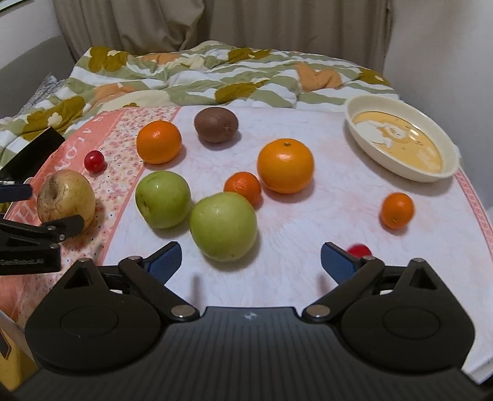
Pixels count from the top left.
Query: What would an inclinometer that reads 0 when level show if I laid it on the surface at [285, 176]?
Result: 60°.
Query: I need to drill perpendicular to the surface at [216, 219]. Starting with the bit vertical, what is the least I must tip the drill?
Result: 24°.
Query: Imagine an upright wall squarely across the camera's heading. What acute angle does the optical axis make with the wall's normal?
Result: 53°.
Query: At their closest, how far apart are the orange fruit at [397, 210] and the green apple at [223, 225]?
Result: 5.0 inches.
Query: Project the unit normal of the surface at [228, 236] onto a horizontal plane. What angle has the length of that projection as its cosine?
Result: 47°.
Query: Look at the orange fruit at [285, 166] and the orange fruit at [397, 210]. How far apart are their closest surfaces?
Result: 3.0 inches.
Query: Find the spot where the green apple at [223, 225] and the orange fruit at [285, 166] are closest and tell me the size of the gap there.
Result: 1.7 inches.
